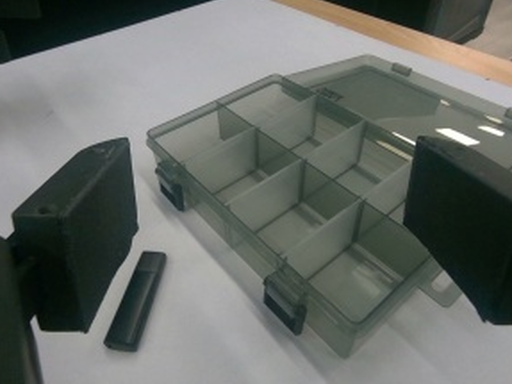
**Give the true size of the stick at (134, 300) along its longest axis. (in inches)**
~2.3 in

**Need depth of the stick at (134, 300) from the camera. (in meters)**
~0.219 m

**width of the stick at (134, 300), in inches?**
~0.7 in

